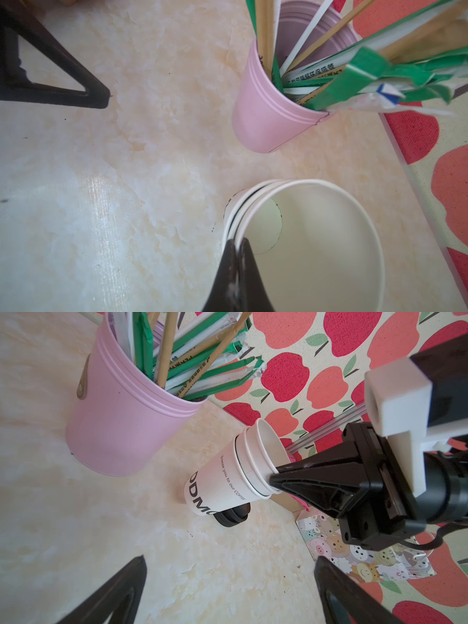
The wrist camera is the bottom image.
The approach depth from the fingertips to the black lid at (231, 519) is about 19.9cm.
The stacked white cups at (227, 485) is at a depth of 21.2cm.
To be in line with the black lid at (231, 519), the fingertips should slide 0.7cm to the right.
